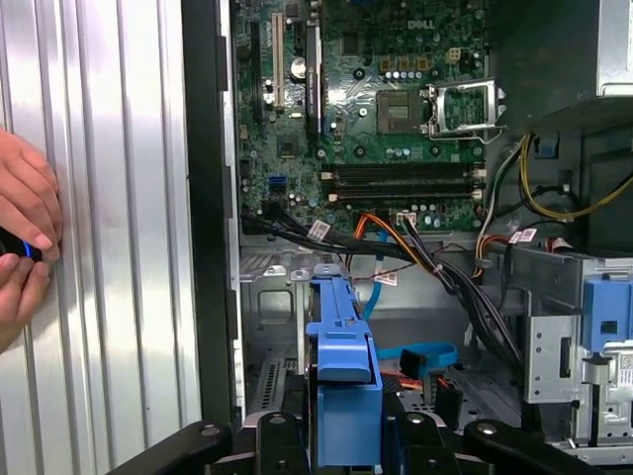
Where along the depth axis is the spot at pixel (558, 334), counting from the camera?
A) 5 inches
B) 10 inches
C) 15 inches
D) 7 inches
Answer: B
Say the depth of the carrier at (342, 362). No need to be exact.
Answer: 5 inches.
How far back from the lens is the spot at pixel (230, 286)?
A) 4 inches
B) 10 inches
Answer: B
